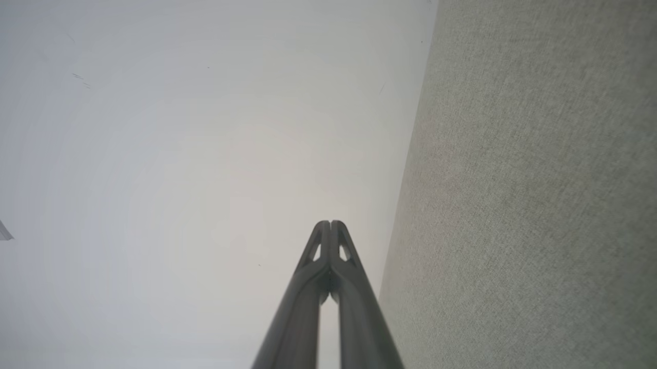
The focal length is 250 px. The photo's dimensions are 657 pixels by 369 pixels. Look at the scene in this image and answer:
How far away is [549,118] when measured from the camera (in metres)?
0.133

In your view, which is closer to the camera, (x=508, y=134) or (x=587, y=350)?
(x=587, y=350)

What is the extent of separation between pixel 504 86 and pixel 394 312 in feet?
1.101

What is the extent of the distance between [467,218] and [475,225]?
10 mm

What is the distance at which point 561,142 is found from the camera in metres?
0.127

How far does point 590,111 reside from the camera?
0.370 ft

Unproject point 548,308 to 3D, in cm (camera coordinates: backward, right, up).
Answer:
(-13.5, 12.2, -5.8)

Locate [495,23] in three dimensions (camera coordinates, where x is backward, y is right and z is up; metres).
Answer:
(-0.173, 0.118, 0.128)

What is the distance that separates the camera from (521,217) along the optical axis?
0.503ft

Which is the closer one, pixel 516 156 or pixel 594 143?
pixel 594 143

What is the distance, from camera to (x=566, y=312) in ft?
0.412

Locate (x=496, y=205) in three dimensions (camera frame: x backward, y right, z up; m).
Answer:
(-0.173, 0.116, -0.002)

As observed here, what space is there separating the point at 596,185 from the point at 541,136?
41 millimetres

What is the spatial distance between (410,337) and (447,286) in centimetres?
12.7

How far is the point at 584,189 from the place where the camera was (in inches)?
4.59

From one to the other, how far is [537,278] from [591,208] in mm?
50

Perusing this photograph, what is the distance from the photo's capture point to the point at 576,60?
0.387ft

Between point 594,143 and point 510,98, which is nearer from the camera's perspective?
point 594,143

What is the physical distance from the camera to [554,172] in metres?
0.132

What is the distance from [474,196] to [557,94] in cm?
8.6

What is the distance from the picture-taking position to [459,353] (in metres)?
0.216
